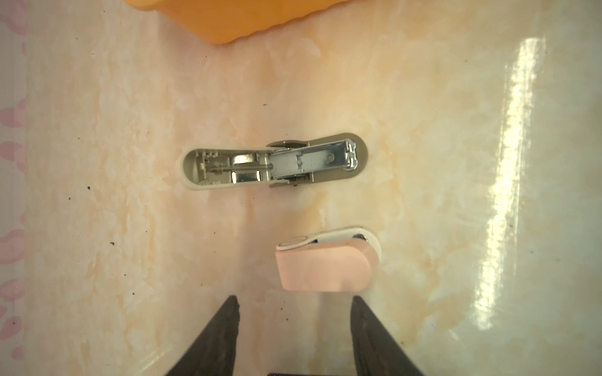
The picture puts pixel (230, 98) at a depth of 18 centimetres.
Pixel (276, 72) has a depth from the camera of 16 centimetres.
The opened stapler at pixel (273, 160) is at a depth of 14 centimetres.
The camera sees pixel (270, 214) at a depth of 17 centimetres.
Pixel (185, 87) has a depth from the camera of 20 centimetres.
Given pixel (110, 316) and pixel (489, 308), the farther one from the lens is pixel (110, 316).
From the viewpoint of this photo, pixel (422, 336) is 13 centimetres away.
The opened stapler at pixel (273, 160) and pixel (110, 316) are 30 centimetres apart.
